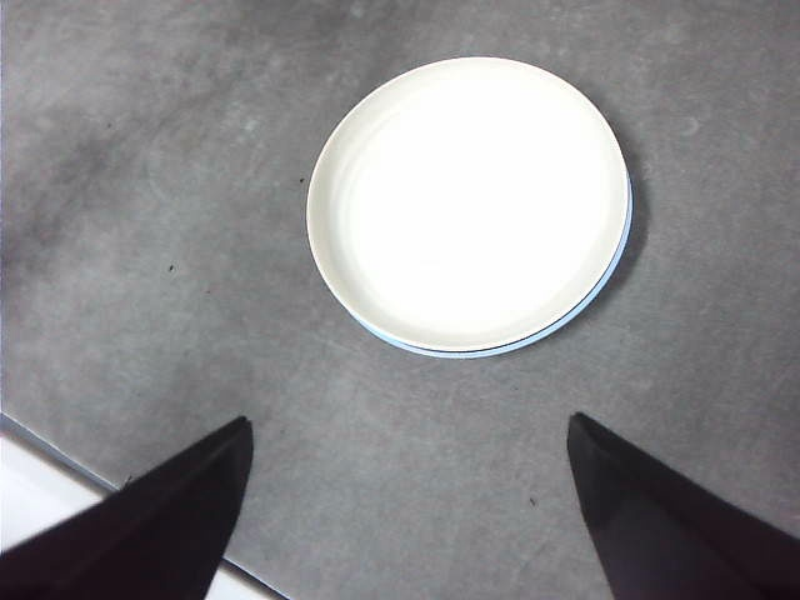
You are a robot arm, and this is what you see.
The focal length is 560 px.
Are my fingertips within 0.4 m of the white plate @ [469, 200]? yep
